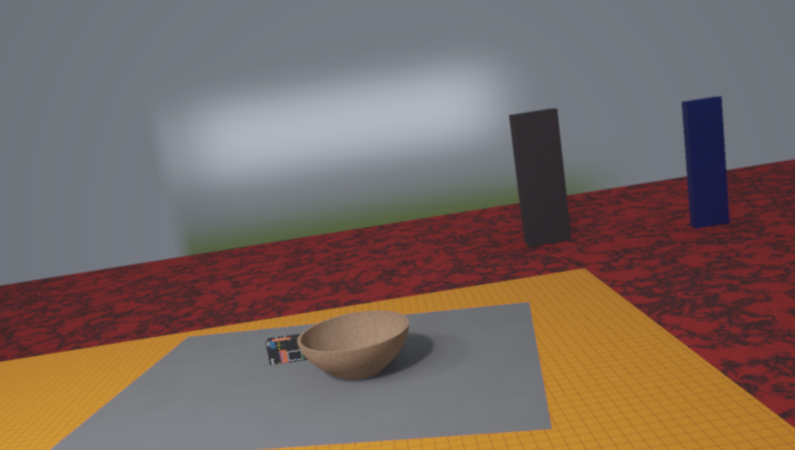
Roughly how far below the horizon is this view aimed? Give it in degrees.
10
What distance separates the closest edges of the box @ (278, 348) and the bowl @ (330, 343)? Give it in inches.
1.2
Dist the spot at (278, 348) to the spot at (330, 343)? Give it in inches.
3.4
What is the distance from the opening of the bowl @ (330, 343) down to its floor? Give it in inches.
2.2
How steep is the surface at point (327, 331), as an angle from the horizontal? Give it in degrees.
66
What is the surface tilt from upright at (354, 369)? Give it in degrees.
41
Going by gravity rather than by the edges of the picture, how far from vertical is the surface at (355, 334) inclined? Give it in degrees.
37
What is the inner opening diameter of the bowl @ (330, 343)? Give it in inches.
5.9
